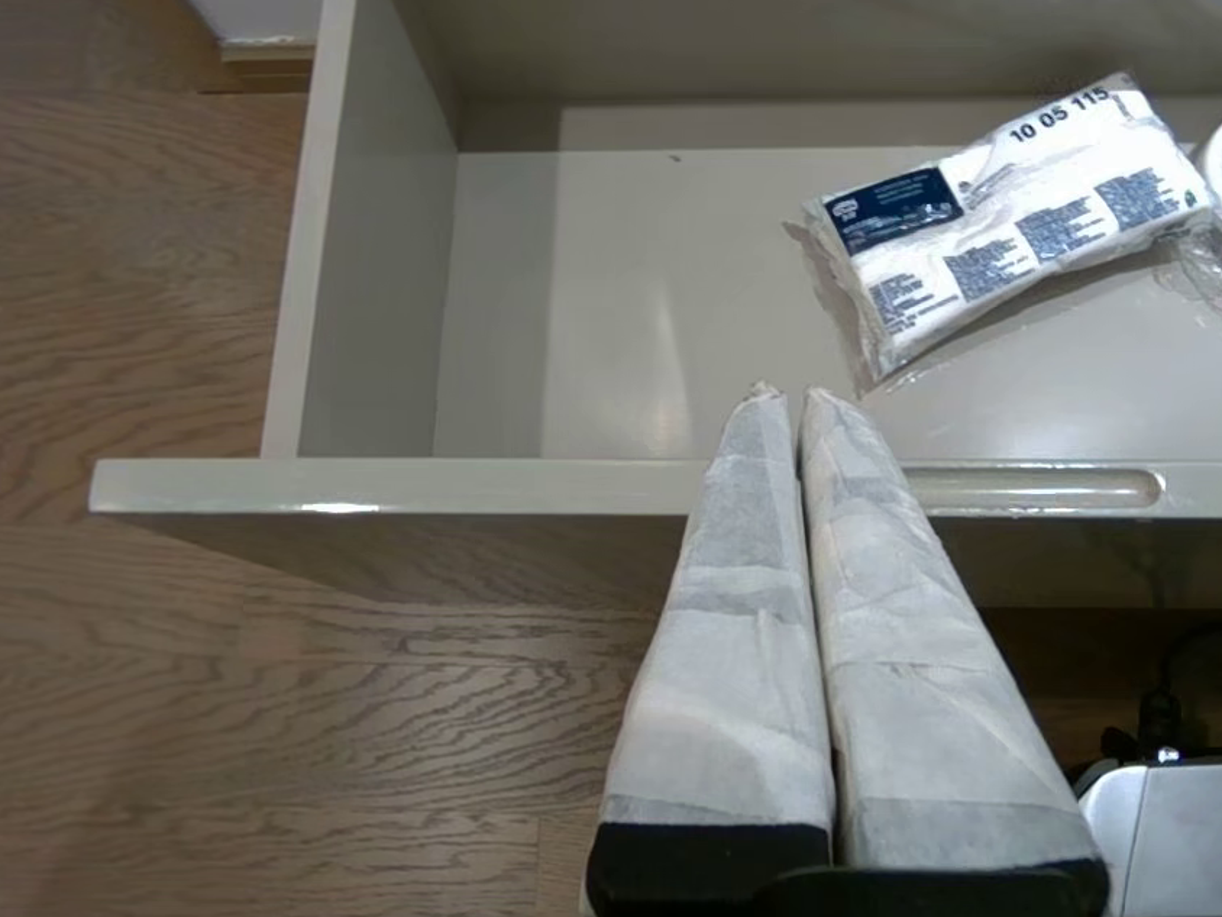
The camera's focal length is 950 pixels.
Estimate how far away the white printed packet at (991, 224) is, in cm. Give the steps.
Real span ~ 19.3 cm
Edges: (846, 290), (1175, 141)
Span in pixels = sqrt((1175 - 846)**2 + (290 - 141)**2) = 361 px
Distance from the camera = focal length * real span / span in pixels = 950 * 19.3 / 361 = 50.8 cm
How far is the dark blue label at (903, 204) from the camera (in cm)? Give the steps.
Real span ~ 6.8 cm
Edges: (837, 229), (950, 188)
Span in pixels = sqrt((950 - 837)**2 + (229 - 188)**2) = 120 px
Distance from the camera = focal length * real span / span in pixels = 950 * 6.8 / 120 = 53.8 cm
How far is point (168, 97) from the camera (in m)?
1.088
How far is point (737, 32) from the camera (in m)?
0.518
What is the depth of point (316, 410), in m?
0.385
